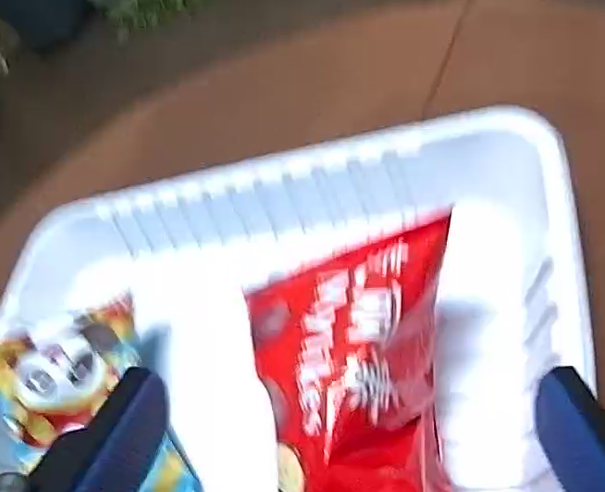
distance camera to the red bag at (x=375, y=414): 15 cm
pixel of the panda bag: (x=60, y=377)
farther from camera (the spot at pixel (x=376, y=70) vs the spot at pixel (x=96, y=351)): the spot at pixel (x=376, y=70)
